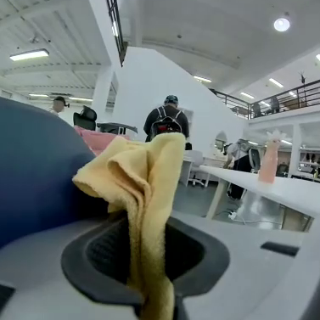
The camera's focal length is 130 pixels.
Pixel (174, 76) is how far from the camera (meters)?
3.26
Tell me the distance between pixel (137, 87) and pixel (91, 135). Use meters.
2.59
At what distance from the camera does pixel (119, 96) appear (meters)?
3.05
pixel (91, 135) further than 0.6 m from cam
yes
